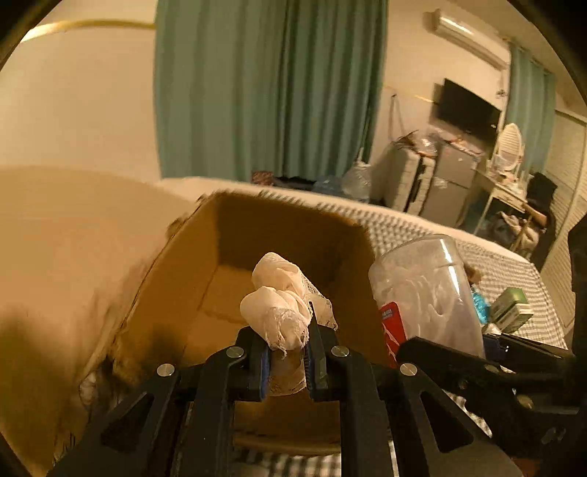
Need the farther of point <375, 196> and point <382, 97> from the camera.
(A) point <382, 97>
(B) point <375, 196>
(B)

Please estimate how far point <317, 104> lies from point <281, 218>.
(A) 3.5 meters
(B) 0.6 meters
(C) 1.1 meters
(D) 1.9 meters
(D)

Depth reading at point <290, 91>?
(A) 1.7 meters
(B) 0.9 meters
(A)

Tell me the distance from the viewpoint to point <183, 87>.
(A) 0.7 meters
(B) 1.0 meters
(A)

Camera distance of point <235, 81>?
(A) 4.5 meters
(B) 1.0 meters
(C) 9.9 meters
(D) 2.1 meters
(B)

